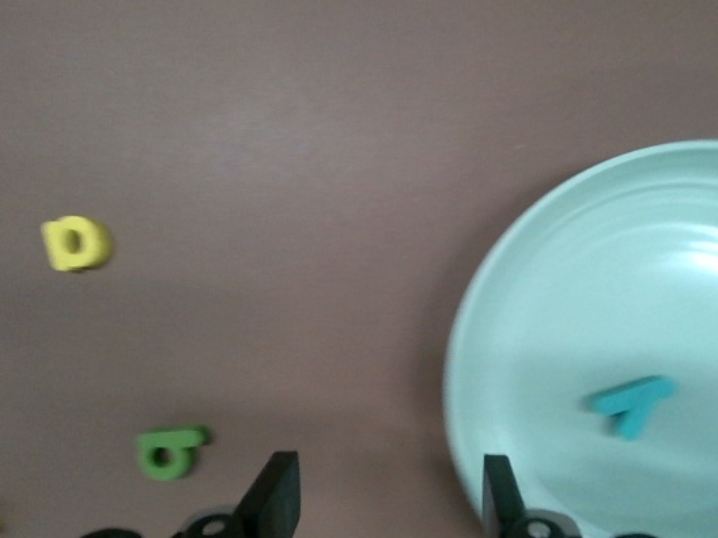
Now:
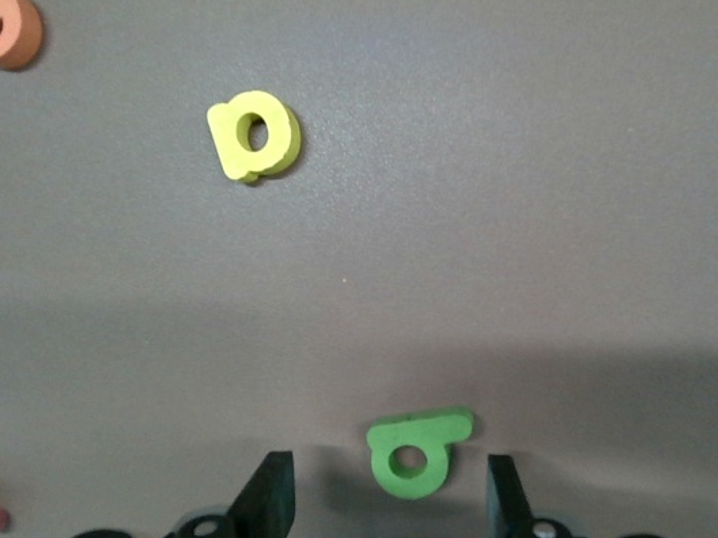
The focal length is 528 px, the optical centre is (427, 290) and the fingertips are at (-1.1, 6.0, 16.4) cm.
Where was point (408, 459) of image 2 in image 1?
[161, 456]
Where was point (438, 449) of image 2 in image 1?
[182, 450]
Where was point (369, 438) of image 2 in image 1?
[134, 442]
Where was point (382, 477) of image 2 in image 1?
[142, 467]
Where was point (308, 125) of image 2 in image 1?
[117, 234]
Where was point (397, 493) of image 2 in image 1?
[152, 477]
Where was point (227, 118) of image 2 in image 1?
[54, 232]
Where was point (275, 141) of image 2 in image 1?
[88, 249]
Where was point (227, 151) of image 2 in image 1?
[54, 253]
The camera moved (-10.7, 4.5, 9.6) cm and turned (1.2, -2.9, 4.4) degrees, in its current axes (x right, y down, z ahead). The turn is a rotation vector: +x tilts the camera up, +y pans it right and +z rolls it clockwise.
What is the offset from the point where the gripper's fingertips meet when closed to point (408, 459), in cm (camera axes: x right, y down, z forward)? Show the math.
Match in image 1: (161, 456)
Lens distortion: small
Without the rotation = (161, 456) rotated by (-1.2, 2.9, -4.4) degrees = (206, 483)
Disparity in x = 206 - 408 = -202 px
Pixels from centre = 206 - 427 = -221 px
Depth = (focal length · move right - pixels from centre · move ahead) / disparity = (528 · (-10.7) - (-221) · 9.6) / (-202) = (-5649.6 - (-2121.6)) / (-202) = -3528 / (-202) = 17.5 cm
Right of the camera = (x - centre x) · depth / focal length = (408 - 427) · 17.5 / 528 = -0.6 cm
Down from the camera = (y - centre y) · depth / focal length = (459 - 290) · 17.5 / 528 = 5.6 cm
Offset = (right, down, depth) - fingertips = (-0.6, 5.6, 17.5) - (-1.1, 6.0, 16.4) = (0.5, -0.4, 1.1) cm
Would the fingertips close on that exact spot? maybe
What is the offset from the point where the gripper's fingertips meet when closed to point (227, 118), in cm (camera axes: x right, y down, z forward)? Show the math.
Match in image 1: (54, 232)
Lens distortion: small
Without the rotation = (54, 232) rotated by (-1.2, 2.9, -4.4) degrees = (90, 272)
Disparity in y = 272 - 118 = 154 px
Pixels from centre = 272 - 290 = -18 px
Depth = (focal length · move down - pixels from centre · move ahead) / disparity = (528 · 4.5 - (-18) · 9.6) / 154 = (2376 - (-172.8)) / 154 = 2548.8 / 154 = 16.6 cm
Right of the camera = (x - centre x) · depth / focal length = (227 - 427) · 16.6 / 528 = -6.3 cm
Down from the camera = (y - centre y) · depth / focal length = (118 - 290) · 16.6 / 528 = -5.4 cm
Offset = (right, down, depth) - fingertips = (-6.3, -5.4, 16.6) - (-1.1, 6.0, 16.4) = (-5.2, -11.4, 0.2) cm
Would the fingertips close on that exact spot? no
